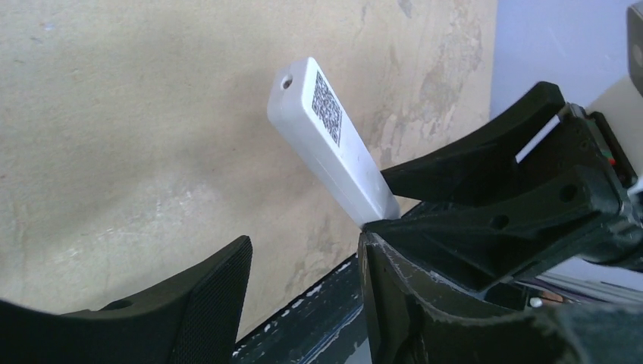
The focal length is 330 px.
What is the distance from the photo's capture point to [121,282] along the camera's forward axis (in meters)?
0.175

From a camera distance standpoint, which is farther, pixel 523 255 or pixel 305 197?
pixel 305 197

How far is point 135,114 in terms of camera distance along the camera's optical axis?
168mm

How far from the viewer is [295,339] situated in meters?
0.292

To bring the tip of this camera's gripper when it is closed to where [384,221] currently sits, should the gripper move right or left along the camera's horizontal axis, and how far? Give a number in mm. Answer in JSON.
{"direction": "right", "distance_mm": 43}

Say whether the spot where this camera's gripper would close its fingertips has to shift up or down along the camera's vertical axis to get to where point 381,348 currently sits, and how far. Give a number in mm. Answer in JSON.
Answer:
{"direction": "down", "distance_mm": 31}

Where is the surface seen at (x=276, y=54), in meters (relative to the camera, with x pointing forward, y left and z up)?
(0.231, 0.036, 0.093)

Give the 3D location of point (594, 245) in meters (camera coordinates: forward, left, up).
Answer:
(0.156, -0.130, -0.029)

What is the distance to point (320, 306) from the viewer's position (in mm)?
313

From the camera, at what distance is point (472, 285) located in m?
0.199

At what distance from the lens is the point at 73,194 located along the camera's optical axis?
0.153m

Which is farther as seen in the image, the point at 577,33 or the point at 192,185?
the point at 577,33

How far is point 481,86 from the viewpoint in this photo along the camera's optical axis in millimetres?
594

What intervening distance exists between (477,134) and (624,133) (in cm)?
6.9

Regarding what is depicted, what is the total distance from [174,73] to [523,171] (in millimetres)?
211

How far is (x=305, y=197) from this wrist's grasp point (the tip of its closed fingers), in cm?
13.1

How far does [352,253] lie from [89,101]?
267 mm

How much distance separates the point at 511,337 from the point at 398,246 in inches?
6.68

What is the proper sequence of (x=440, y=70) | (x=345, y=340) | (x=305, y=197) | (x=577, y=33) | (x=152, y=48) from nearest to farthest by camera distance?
(x=152, y=48) < (x=305, y=197) < (x=345, y=340) < (x=440, y=70) < (x=577, y=33)

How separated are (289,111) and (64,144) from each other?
10.5 centimetres

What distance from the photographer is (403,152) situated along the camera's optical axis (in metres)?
0.401

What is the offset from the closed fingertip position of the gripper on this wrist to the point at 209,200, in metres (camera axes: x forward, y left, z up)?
(0.060, 0.067, 0.014)

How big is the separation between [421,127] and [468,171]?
0.747ft

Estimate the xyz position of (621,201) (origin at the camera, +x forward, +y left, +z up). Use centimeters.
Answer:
(13.3, -12.2, -0.7)

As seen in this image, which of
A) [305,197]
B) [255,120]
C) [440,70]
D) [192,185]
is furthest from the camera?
[440,70]

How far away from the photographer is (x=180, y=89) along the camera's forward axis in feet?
0.602
